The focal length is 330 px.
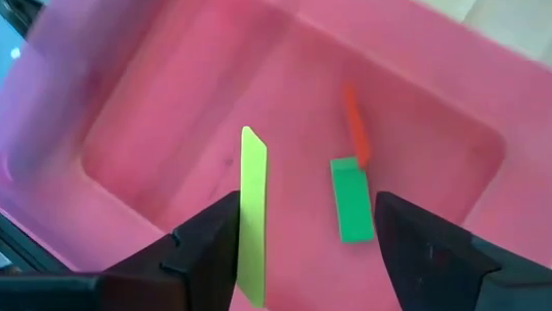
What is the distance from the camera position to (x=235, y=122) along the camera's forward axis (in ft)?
0.716

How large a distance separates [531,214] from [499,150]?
40mm

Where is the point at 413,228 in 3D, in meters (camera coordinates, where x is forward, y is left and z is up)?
(0.080, -0.033, -0.018)

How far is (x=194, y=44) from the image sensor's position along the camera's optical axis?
0.737 ft

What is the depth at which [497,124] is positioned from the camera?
188 millimetres

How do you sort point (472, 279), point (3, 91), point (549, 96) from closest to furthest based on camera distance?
1. point (472, 279)
2. point (549, 96)
3. point (3, 91)

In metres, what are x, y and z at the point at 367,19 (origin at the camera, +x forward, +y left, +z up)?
(0.177, -0.049, 0.074)

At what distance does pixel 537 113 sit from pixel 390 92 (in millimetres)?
74

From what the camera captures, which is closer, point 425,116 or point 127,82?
point 425,116

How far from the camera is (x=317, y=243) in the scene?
0.207 m

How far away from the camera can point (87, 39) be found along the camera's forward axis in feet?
0.652

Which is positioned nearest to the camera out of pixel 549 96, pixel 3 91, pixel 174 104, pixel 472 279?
pixel 472 279

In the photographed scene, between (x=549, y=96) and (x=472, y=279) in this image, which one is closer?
(x=472, y=279)

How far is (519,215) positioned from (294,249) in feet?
0.434

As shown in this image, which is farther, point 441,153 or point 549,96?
point 441,153

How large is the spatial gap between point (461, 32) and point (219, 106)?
14.4 centimetres

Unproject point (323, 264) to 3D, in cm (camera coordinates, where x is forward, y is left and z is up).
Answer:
(20.6, -3.0, -6.7)

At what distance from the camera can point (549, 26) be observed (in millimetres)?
184

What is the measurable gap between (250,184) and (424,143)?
13.3 cm

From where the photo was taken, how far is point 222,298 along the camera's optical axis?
83 mm

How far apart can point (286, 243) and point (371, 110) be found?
0.098 metres

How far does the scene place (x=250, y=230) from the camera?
0.336 feet

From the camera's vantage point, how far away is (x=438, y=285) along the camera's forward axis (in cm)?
7.2
